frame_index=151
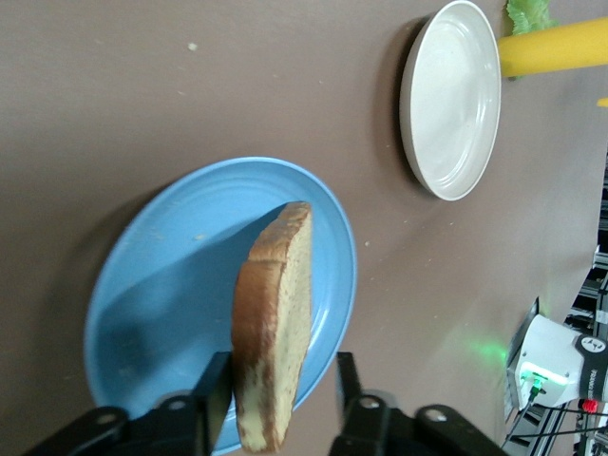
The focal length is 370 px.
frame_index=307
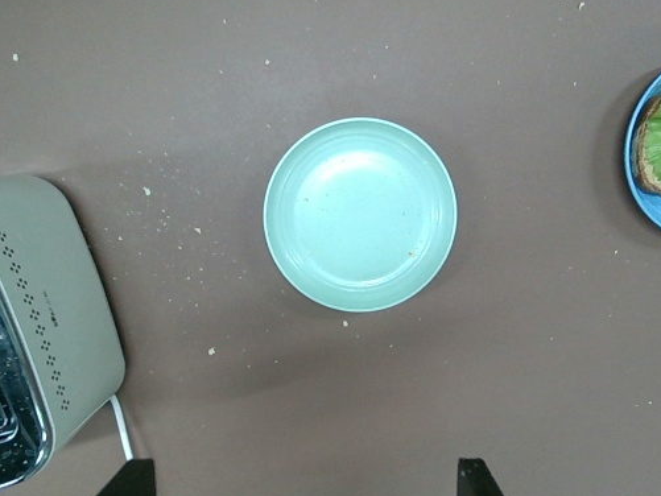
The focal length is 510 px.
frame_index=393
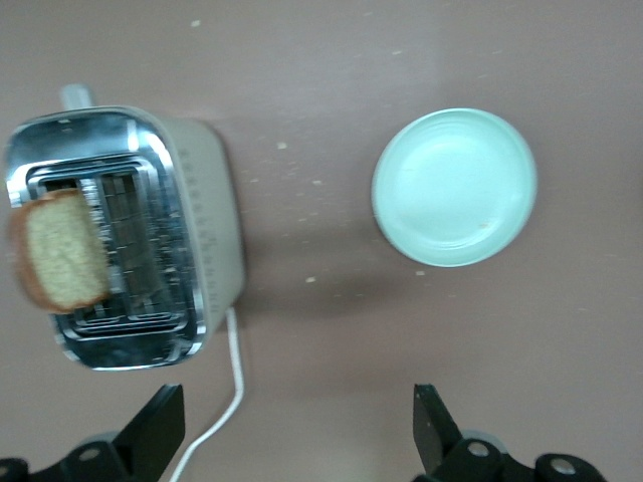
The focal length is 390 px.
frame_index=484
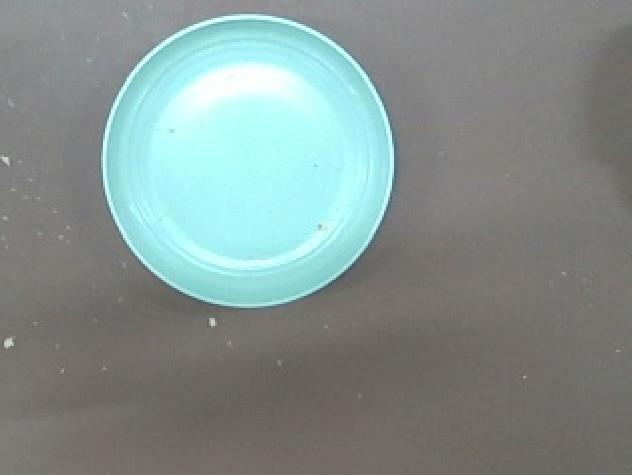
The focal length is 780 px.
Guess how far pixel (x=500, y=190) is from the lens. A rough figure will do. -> 573 millimetres.
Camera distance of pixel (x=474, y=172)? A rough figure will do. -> 568 millimetres.
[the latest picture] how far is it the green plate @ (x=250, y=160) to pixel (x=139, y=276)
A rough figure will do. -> 117 millimetres.
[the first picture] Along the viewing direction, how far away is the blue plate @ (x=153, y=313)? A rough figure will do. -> 217 millimetres.
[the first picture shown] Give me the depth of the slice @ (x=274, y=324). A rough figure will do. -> 149 millimetres.
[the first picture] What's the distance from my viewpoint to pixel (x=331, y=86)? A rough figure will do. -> 296 millimetres.
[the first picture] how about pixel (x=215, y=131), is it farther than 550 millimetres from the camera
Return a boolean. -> False
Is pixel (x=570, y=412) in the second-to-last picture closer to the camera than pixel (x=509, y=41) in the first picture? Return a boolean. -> False
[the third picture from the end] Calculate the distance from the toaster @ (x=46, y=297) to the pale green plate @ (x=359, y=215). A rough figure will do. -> 301 millimetres.
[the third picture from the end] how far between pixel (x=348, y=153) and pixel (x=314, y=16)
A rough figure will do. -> 138 millimetres.
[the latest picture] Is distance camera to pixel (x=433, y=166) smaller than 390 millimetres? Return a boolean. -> False
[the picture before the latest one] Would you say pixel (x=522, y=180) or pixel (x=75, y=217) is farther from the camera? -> Pixel (x=522, y=180).
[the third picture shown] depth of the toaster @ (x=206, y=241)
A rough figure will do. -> 385 millimetres.
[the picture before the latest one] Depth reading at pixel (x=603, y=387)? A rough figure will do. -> 574 millimetres.
